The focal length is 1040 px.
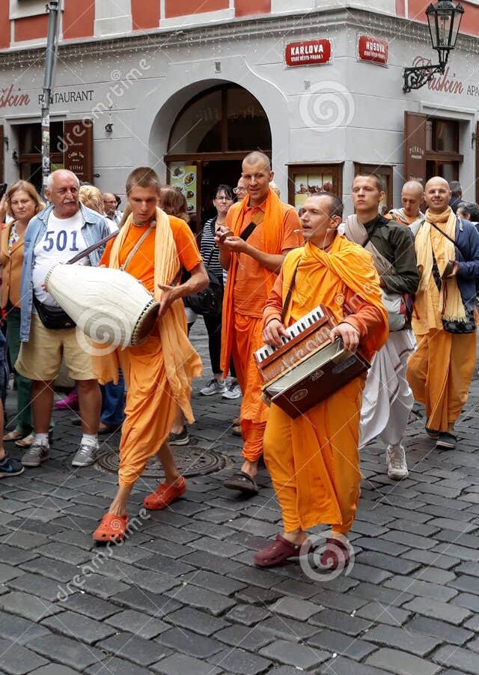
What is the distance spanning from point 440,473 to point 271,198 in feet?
6.80

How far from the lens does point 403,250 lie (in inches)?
254

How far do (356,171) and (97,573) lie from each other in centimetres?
1050

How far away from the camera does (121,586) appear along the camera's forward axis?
15.6ft

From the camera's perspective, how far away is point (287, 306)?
507 cm

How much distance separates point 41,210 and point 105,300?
207 centimetres

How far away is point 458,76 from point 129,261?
12.5 metres

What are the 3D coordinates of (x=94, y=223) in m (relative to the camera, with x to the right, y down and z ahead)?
(-0.98, -0.77, 6.92)

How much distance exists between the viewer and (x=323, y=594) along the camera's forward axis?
4716 mm

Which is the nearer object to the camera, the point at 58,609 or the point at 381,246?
the point at 58,609

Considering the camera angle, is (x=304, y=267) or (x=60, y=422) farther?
(x=60, y=422)

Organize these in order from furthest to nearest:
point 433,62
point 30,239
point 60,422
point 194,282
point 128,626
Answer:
point 433,62, point 60,422, point 30,239, point 194,282, point 128,626

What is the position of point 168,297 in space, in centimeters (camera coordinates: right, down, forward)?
(-38, -21, 546)

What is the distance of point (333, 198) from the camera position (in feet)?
16.5

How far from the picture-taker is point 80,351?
22.4 feet

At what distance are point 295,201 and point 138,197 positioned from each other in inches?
364

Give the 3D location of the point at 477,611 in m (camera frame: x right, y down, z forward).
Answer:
(1.01, 1.16, 4.57)

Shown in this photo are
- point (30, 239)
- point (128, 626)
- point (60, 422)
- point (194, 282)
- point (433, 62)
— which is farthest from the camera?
point (433, 62)

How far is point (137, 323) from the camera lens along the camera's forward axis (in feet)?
17.7

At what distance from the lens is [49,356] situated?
6.95 metres

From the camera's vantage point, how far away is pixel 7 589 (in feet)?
15.4

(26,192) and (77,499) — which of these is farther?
(26,192)

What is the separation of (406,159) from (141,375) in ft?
35.2
